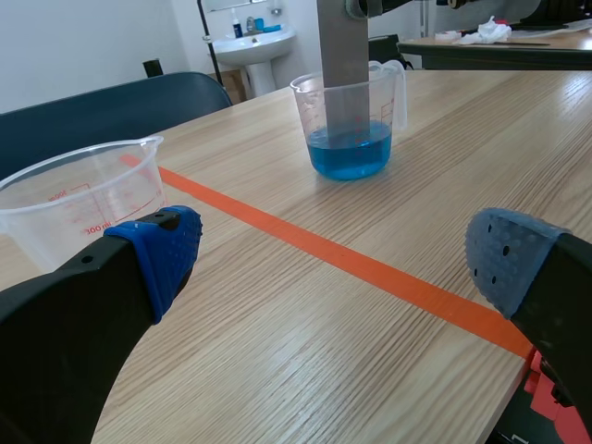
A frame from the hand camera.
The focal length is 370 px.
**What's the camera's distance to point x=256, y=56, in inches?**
I'd say 87.0 in.

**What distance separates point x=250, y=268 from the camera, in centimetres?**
The camera is 24.6 cm from point x=250, y=268.

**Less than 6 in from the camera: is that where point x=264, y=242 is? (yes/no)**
No.

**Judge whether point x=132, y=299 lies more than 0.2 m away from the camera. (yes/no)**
No.

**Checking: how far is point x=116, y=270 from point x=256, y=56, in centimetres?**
It comes to 238.8 cm.

